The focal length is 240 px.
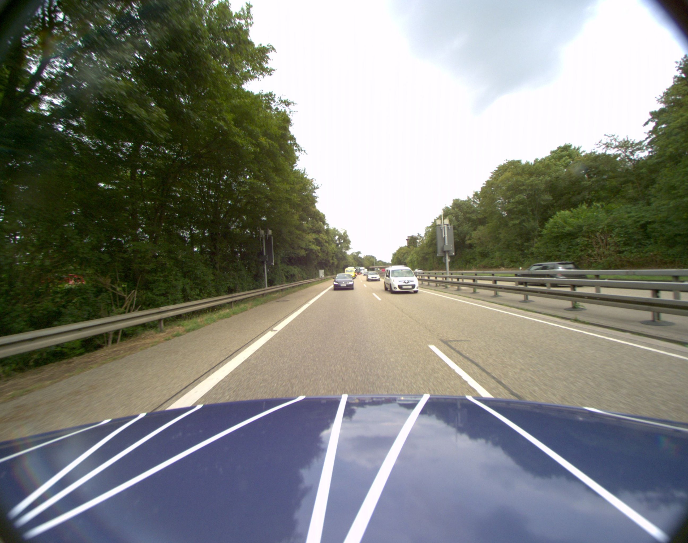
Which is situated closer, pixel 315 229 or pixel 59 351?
pixel 59 351

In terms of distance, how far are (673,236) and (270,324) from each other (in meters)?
30.7

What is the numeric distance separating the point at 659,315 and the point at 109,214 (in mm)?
14618

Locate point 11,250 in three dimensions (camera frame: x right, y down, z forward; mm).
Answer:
(-7139, -495, 5164)

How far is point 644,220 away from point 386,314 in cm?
2694

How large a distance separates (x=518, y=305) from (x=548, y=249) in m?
27.2

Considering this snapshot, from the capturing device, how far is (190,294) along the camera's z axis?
1158 cm

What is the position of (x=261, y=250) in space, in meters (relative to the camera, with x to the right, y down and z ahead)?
(-6.82, -1.91, 19.53)

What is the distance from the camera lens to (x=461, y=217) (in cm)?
5097

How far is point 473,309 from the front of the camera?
31.8 feet

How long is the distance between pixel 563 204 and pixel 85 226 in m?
50.2

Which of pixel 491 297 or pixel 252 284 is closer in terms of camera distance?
pixel 491 297

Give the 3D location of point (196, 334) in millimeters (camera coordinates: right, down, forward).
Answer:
(-4293, 1746, 6988)

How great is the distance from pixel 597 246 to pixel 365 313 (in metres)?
27.0

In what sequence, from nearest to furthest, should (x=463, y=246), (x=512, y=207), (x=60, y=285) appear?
(x=60, y=285), (x=512, y=207), (x=463, y=246)

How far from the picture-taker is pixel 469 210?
50638 millimetres

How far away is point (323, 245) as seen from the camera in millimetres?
38981

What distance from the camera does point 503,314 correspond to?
8.56 metres

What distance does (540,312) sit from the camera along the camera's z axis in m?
8.20

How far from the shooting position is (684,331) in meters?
5.23

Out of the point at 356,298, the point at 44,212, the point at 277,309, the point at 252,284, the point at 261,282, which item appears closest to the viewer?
the point at 44,212

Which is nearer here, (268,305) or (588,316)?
(588,316)

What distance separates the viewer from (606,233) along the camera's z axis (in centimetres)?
2218
